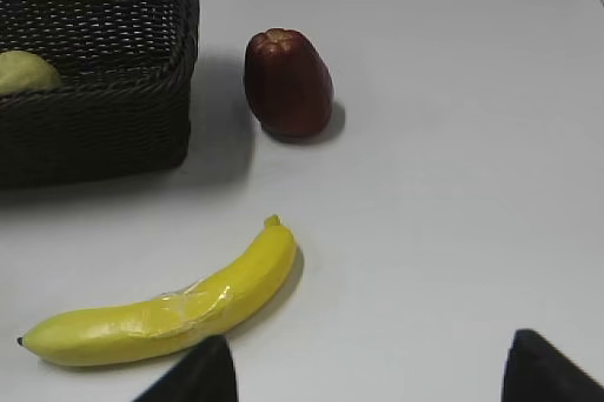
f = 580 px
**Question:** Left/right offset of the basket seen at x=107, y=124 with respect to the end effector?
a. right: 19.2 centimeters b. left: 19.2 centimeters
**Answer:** b. left: 19.2 centimeters

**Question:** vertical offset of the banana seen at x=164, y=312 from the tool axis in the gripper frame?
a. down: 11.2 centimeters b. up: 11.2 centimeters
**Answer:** a. down: 11.2 centimeters

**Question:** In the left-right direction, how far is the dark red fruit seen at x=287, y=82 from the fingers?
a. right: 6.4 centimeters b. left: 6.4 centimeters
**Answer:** b. left: 6.4 centimeters

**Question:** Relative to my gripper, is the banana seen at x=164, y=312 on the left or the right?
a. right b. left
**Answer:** b. left

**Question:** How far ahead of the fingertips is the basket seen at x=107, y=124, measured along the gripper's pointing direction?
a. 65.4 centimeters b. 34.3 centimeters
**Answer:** b. 34.3 centimeters

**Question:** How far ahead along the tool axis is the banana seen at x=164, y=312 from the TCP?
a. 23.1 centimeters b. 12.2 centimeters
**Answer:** a. 23.1 centimeters

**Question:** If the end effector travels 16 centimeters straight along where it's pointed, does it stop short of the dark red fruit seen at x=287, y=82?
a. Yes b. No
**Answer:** a. Yes

